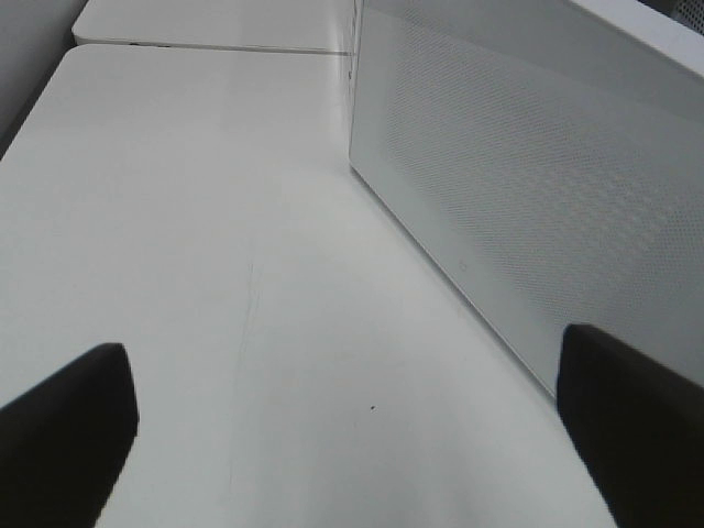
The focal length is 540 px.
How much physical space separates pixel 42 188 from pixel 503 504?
46.5 centimetres

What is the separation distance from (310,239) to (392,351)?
13.0cm

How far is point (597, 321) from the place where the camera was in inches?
12.85

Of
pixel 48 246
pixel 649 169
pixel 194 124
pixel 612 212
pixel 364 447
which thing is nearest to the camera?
pixel 649 169

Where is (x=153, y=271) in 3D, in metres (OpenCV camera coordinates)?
(-0.162, 0.026, 0.449)

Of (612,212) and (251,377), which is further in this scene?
(251,377)

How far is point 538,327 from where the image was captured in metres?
0.379

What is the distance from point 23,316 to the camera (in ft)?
1.356

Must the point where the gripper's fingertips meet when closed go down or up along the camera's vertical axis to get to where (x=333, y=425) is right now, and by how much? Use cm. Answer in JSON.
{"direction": "down", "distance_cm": 9.4}

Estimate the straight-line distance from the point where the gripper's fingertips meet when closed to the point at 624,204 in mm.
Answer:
221

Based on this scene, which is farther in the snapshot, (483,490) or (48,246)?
(48,246)

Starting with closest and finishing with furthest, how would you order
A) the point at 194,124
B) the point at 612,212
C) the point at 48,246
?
the point at 612,212, the point at 48,246, the point at 194,124

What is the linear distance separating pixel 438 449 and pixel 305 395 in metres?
0.097

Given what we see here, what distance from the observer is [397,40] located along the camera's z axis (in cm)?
40.7

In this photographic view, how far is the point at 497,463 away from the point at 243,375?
183 millimetres

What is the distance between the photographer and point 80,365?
10.4 centimetres

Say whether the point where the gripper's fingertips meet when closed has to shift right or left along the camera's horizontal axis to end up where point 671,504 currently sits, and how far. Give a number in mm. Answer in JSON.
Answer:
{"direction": "right", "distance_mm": 50}

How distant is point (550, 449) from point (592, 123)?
21.8cm

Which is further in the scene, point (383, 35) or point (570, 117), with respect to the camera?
point (383, 35)

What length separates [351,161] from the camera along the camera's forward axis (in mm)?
542

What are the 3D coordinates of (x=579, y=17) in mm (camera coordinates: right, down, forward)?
(113, -110, 270)

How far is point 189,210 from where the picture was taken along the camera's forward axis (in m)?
0.498

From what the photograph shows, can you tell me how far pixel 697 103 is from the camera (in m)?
0.234

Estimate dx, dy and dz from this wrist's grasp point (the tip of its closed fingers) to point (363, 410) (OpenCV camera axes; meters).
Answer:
(0.009, 0.087, 0.257)

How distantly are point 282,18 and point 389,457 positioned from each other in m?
0.611

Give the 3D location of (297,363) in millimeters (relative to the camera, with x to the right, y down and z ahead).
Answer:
(-39, 91, 399)

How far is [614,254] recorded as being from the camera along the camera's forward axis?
30.0 cm
